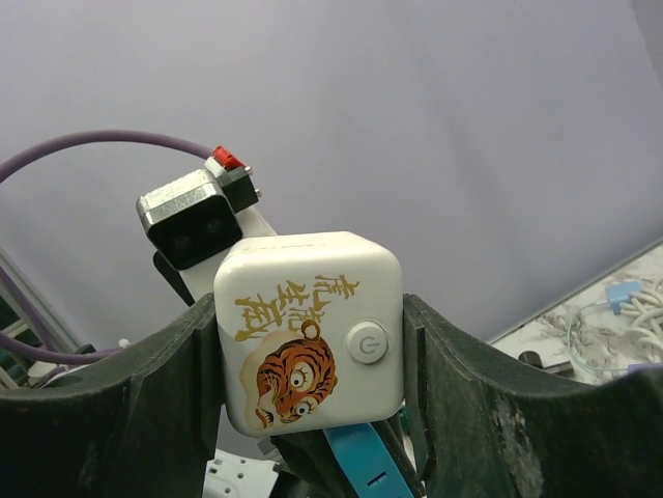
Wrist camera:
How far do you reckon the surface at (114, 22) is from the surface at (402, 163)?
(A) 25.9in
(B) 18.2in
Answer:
(B)
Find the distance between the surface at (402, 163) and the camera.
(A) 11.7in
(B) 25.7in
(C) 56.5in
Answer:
(B)
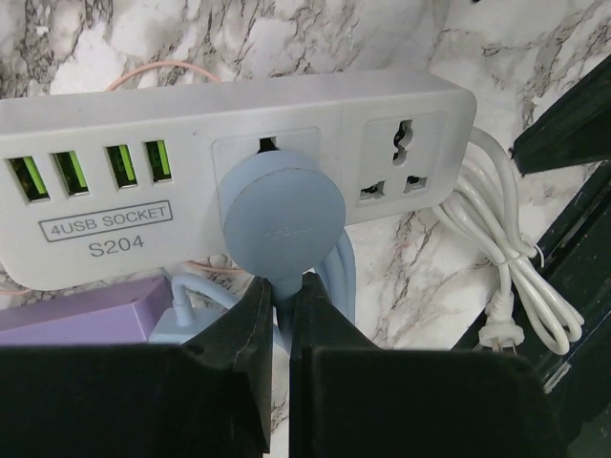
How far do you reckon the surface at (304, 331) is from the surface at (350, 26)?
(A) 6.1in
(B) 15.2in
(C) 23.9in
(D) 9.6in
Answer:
(D)
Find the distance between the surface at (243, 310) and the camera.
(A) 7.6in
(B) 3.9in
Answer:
(B)
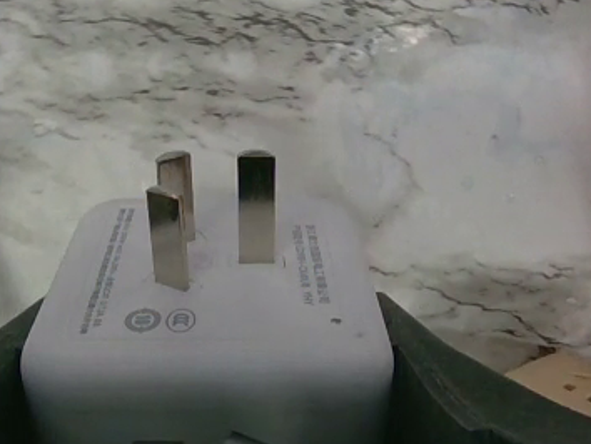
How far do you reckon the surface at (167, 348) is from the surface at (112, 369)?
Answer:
0.4in.
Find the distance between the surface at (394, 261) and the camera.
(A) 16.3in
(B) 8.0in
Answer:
(B)
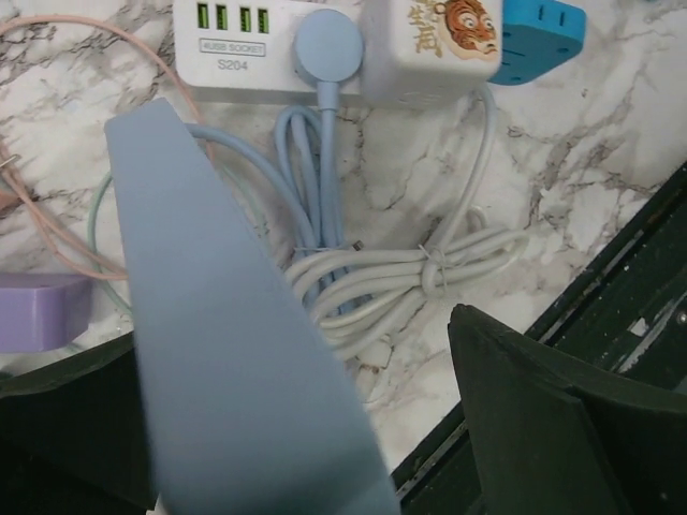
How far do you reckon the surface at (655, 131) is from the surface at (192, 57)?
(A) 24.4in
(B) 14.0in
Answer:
(B)
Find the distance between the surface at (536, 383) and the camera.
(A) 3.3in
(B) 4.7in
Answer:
(A)
